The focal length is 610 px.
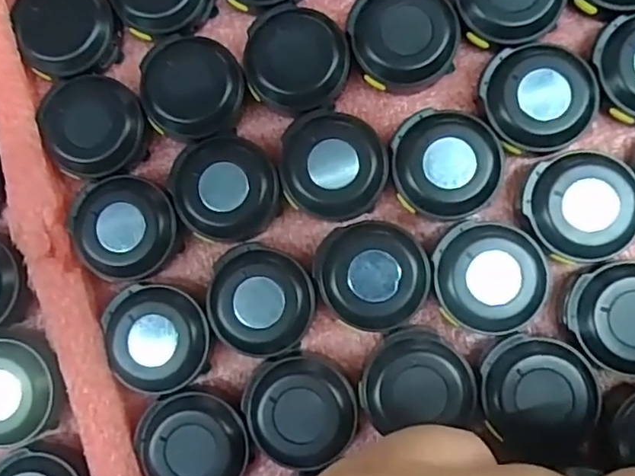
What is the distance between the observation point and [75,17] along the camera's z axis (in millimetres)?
169

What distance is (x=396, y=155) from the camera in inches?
6.52

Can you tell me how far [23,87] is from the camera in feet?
0.55

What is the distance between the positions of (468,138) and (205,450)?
0.11 metres

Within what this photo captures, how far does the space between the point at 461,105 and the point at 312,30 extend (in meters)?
0.05

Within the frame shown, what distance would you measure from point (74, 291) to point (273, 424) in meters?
0.07

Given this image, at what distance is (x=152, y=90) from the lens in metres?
0.17

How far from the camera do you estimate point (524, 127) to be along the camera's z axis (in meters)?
0.16

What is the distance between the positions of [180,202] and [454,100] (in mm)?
84

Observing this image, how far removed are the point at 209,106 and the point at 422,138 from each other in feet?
0.20

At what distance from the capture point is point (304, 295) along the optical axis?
165 mm

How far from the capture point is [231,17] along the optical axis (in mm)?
177

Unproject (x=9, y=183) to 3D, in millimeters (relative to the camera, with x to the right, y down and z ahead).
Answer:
(-87, -15, 167)

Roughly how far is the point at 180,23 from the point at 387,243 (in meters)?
0.09

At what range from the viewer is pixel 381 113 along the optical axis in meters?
0.17

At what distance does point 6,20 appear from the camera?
0.554ft

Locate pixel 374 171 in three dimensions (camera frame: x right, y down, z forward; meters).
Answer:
(0.015, -0.018, 0.165)

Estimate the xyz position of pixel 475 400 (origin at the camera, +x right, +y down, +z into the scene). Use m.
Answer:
(0.041, 0.042, 0.163)
